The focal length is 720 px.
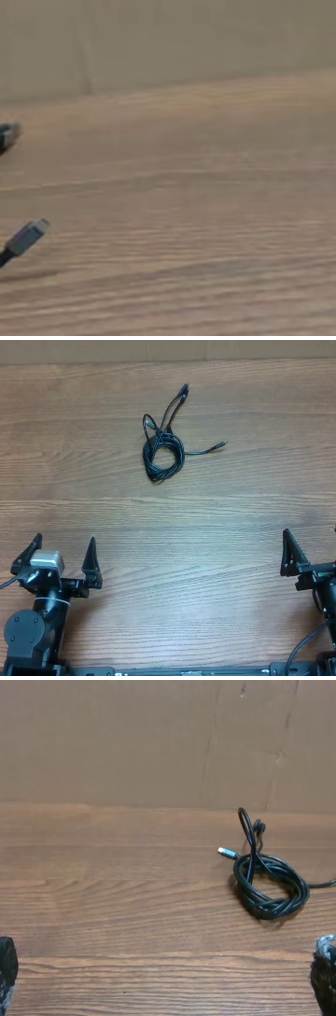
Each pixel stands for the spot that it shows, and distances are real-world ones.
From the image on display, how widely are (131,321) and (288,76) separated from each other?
12.20 inches

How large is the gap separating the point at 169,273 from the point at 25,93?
312 mm

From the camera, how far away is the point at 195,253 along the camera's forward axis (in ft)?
1.39

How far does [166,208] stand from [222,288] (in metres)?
0.09

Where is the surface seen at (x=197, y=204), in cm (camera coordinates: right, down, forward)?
(1.8, 2.3, 46.6)

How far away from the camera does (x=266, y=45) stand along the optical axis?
61.4 centimetres

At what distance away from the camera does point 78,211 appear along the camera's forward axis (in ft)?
1.57

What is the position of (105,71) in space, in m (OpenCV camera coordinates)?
(-0.057, -0.087, 0.642)

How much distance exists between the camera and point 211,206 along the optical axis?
46.1 centimetres

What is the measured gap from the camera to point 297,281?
0.39 metres

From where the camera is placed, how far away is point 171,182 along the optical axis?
496 mm

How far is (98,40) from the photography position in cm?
62.8

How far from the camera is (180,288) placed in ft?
1.30

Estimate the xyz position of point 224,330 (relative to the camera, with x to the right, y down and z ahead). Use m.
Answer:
(0.027, 0.080, 0.365)

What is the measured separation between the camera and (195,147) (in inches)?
20.94
